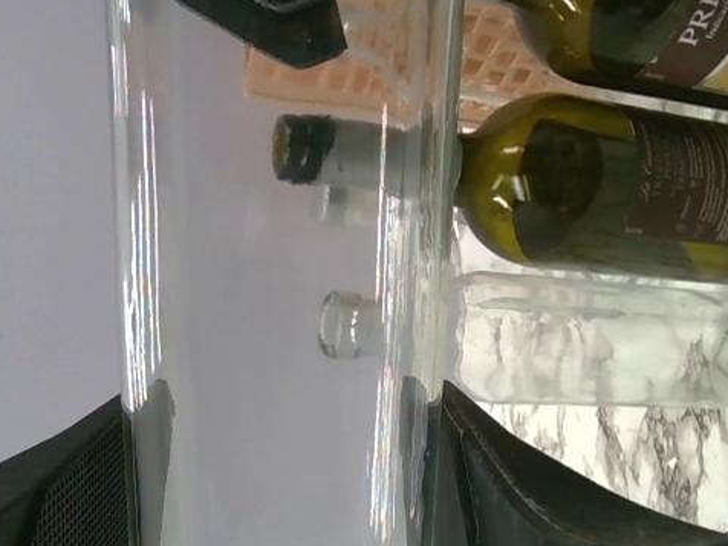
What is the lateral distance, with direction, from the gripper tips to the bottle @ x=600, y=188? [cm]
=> 11.6 cm to the right
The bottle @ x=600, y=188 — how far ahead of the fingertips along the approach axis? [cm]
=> 11.7 cm
